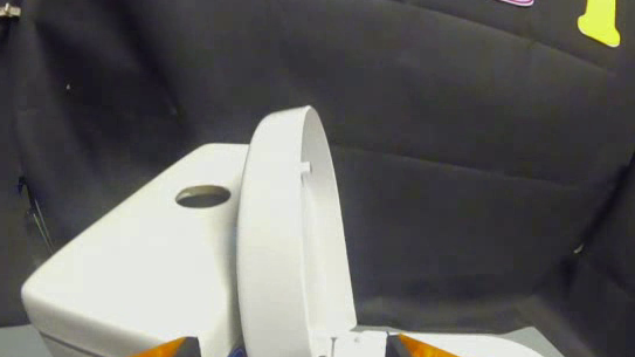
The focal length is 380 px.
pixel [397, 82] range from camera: 84.4 cm
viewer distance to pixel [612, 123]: 85.0 cm
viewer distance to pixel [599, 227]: 106.0 cm
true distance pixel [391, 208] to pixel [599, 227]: 82.6 cm
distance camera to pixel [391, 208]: 101.3 cm
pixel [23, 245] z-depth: 92.4 cm
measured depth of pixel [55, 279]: 21.0 cm
